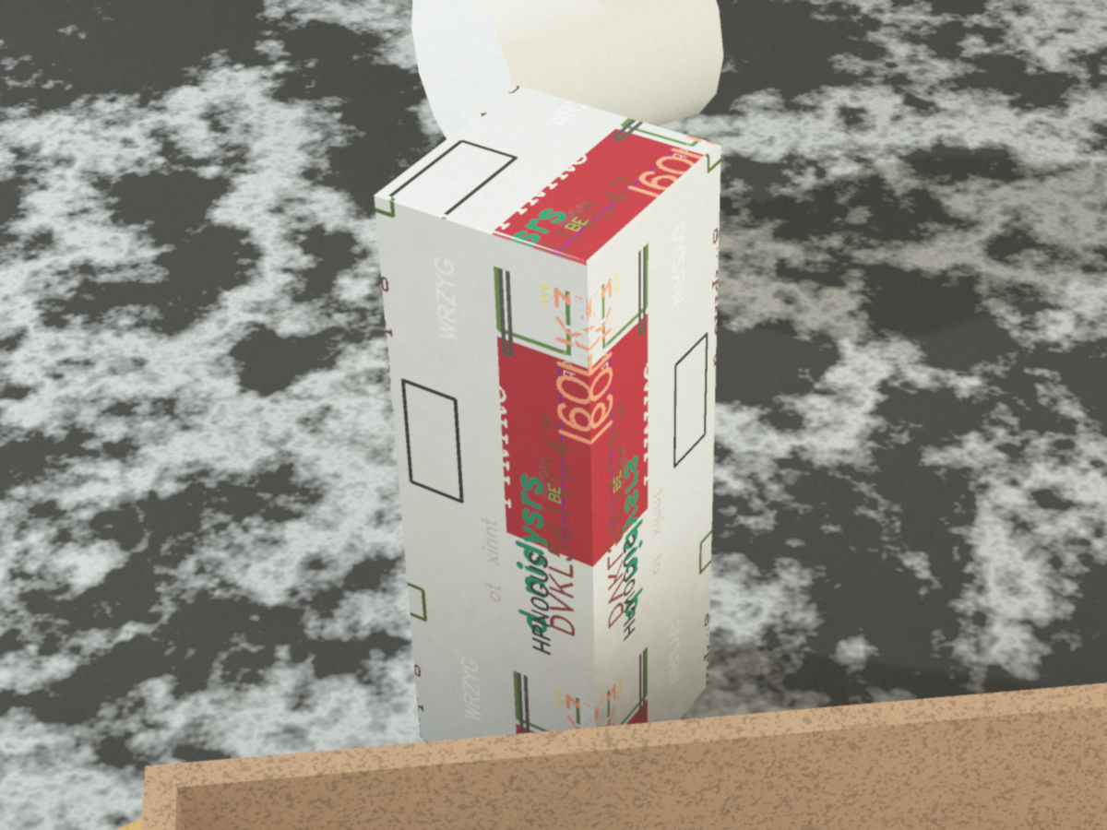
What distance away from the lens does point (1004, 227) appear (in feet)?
3.156

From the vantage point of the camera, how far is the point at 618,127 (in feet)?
2.054

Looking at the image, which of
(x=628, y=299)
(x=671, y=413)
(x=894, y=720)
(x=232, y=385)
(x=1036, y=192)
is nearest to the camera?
(x=894, y=720)

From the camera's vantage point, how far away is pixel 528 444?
2.039 feet

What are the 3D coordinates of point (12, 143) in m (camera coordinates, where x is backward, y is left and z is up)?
(-1.040, 0.251, 0.126)

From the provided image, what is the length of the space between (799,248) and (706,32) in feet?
0.399

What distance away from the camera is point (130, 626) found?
30.46 inches

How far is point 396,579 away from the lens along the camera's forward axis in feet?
2.591

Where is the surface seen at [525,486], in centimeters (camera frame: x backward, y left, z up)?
(-63.1, 0.8, -2.0)

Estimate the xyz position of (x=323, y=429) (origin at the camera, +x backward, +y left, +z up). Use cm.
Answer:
(-86.0, 8.8, -0.5)

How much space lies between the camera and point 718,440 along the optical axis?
2.785 ft

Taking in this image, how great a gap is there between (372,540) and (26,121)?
360mm

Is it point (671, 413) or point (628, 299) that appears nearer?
point (628, 299)

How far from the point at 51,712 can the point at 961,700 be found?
322 mm

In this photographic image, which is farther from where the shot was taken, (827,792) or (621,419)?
(621,419)

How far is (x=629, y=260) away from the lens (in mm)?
592

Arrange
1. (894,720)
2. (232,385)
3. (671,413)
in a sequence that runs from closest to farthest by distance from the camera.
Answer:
1. (894,720)
2. (671,413)
3. (232,385)

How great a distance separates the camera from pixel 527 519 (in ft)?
2.096

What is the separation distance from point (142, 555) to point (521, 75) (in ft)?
0.741

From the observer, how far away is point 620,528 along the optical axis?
2.106ft

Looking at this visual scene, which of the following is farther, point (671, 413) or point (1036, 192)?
point (1036, 192)

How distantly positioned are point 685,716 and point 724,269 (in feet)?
0.866

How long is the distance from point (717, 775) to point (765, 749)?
14 millimetres
